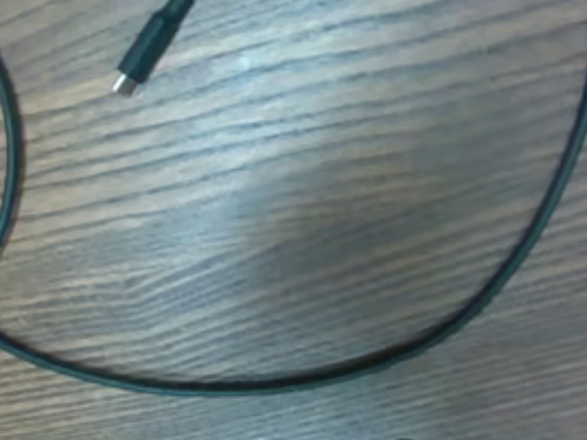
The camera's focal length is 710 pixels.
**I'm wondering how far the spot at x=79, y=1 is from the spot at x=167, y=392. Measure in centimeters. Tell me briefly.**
My estimate is 14.5 cm.

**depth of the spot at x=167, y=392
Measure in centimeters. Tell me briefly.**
Looks like 25.8 cm.

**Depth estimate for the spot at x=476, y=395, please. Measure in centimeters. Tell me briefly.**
The depth is 25.4 cm.

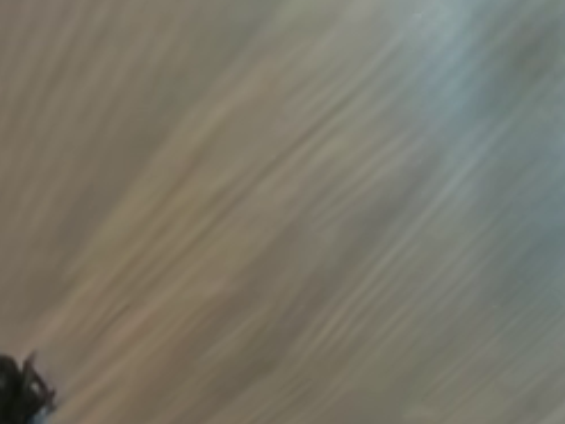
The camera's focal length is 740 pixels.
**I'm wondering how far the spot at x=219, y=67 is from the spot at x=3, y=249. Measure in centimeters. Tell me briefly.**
My estimate is 14.7 cm.

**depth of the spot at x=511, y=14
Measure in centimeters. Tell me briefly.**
Looks like 21.8 cm.

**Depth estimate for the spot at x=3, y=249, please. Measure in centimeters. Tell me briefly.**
The depth is 35.7 cm.

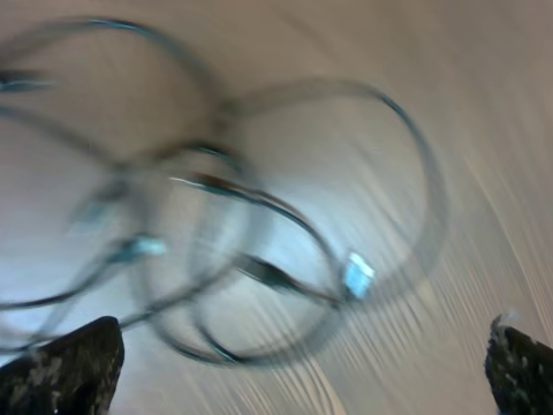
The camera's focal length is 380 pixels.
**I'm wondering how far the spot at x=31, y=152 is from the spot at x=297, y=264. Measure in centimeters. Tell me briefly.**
My estimate is 20.8 cm.

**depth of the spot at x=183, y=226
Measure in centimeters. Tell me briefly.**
Looks like 29.3 cm.

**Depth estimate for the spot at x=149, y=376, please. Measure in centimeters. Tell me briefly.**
The depth is 30.9 cm.

